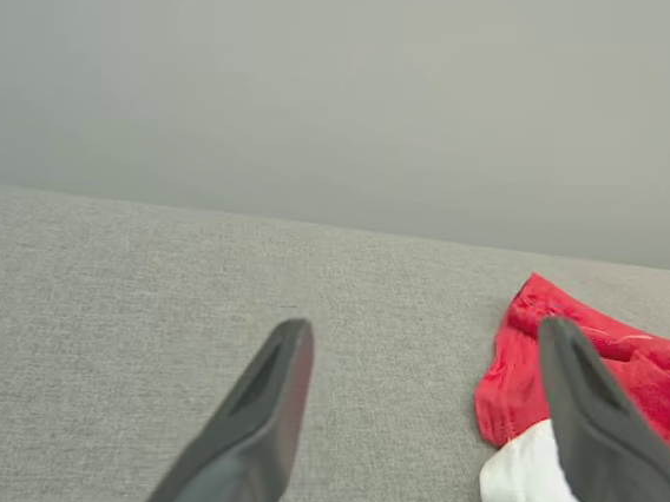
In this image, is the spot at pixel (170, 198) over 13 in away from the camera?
Yes
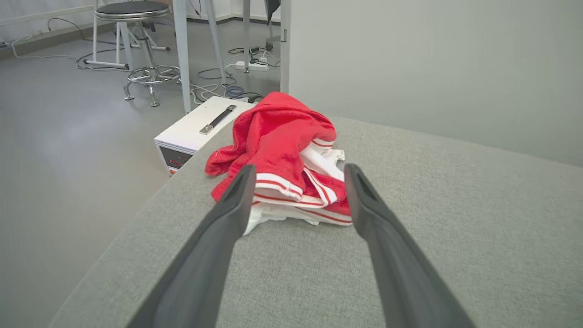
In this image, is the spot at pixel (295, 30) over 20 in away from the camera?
Yes
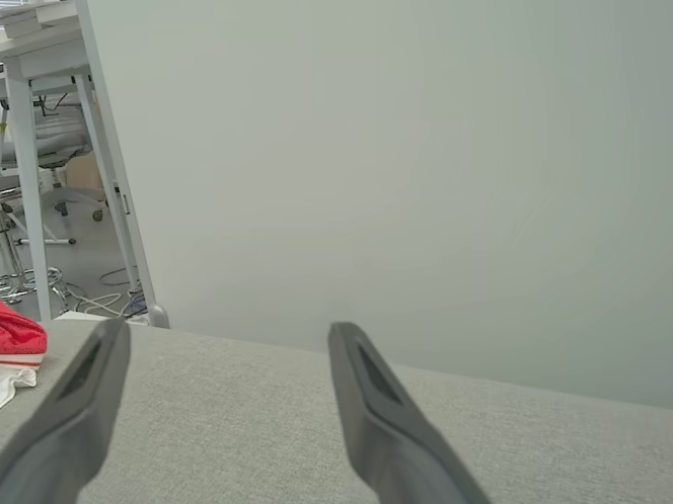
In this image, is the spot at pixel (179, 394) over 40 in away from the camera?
No
